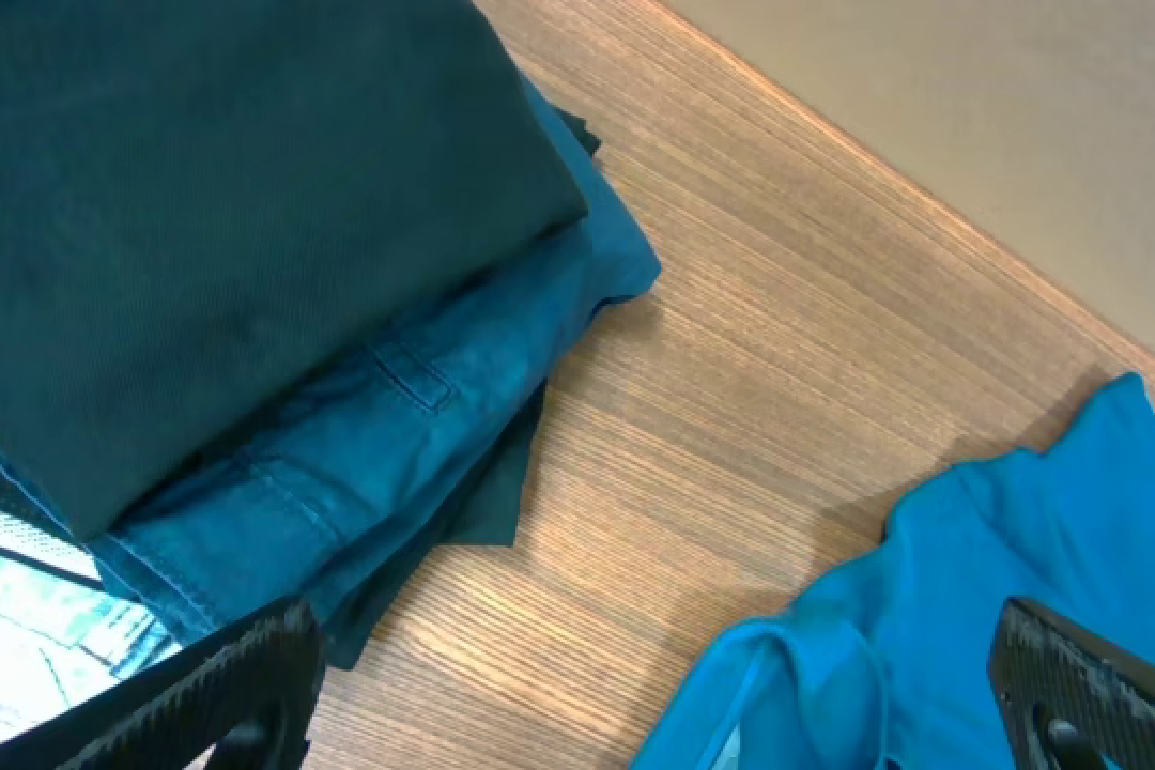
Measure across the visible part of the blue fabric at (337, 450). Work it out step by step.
Actual span ≈ 22.4 cm
Endpoints: (170, 626), (600, 176)
Span in the image = √((600 - 170)² + (626 - 176)²) = 622 px
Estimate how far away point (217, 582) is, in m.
0.194
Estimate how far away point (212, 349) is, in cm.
19.4
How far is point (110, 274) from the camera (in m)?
0.183
